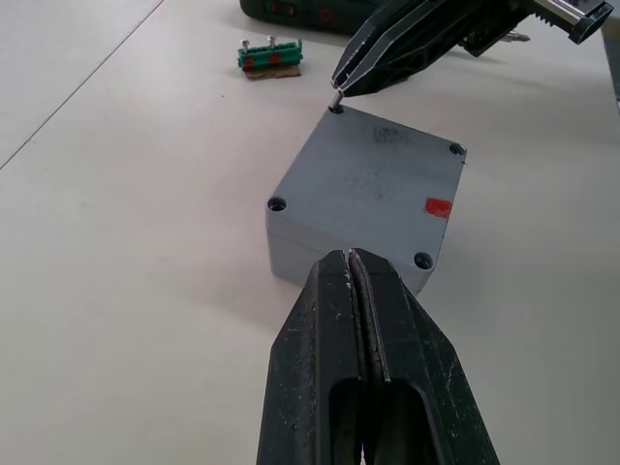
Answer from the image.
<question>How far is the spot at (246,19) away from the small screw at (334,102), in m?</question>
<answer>0.189 m</answer>
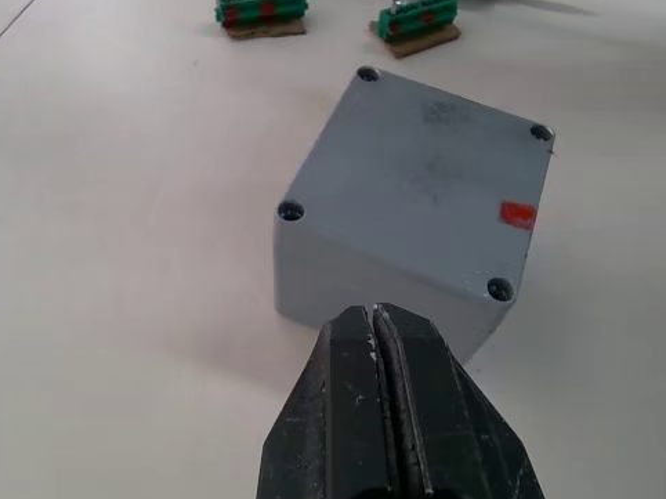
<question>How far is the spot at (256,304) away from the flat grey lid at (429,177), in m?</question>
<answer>0.070 m</answer>
